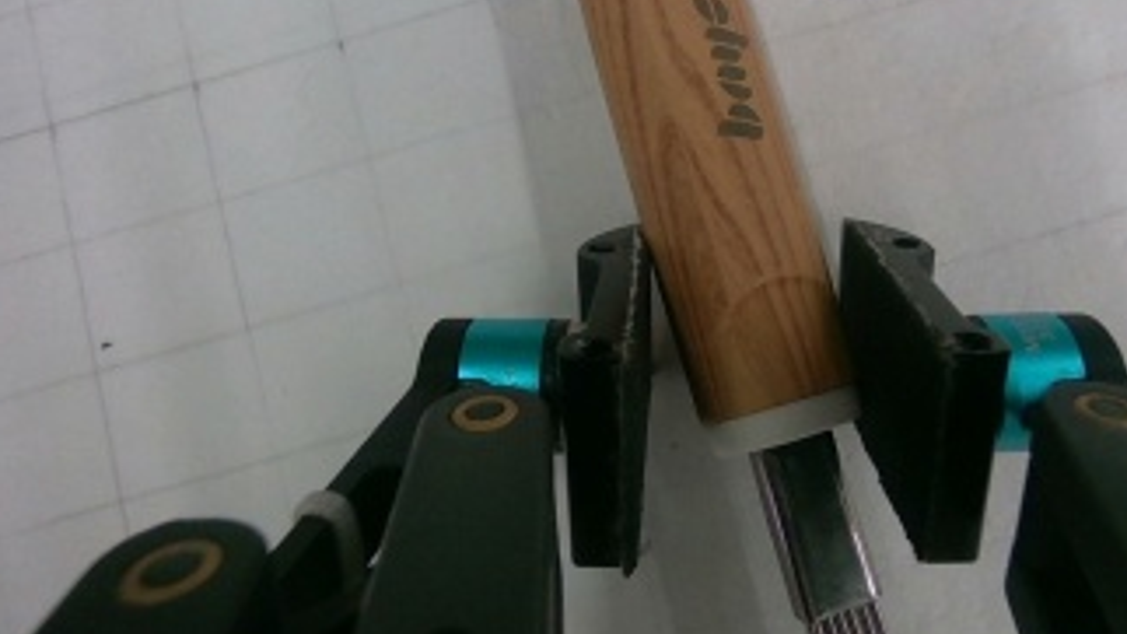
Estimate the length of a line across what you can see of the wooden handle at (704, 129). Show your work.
Actual span ≈ 2.0 cm
Opposite edges: (624, 153), (779, 107)
Span in pixels = √((779 - 624)² + (153 - 107)²) = 162 px
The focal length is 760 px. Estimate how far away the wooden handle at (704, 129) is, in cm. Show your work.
Depth = focal length × actual span / span in pixels = 760 × 2.0 / 162 = 9.4 cm
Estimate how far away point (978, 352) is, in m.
0.062
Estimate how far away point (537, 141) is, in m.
0.116
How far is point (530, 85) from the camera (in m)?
0.117
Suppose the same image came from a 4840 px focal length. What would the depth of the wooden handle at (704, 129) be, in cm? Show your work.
Depth = focal length × actual span / span in pixels = 4840 × 2.0 / 162 = 59.8 cm
